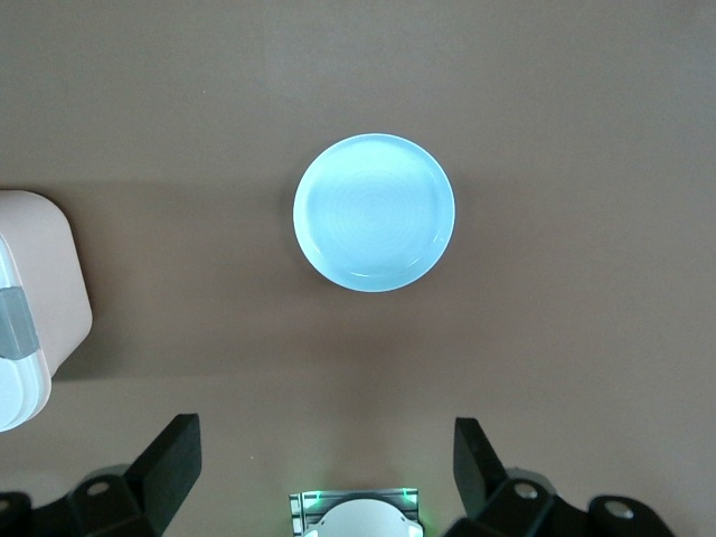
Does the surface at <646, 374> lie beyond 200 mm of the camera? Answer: yes
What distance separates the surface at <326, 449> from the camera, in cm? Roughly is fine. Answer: 63 cm
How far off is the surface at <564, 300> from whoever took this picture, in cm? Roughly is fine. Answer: 56 cm
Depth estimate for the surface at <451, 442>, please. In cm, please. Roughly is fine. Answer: 63 cm
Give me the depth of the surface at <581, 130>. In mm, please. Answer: 485 mm
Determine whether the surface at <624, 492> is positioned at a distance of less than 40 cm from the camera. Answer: no
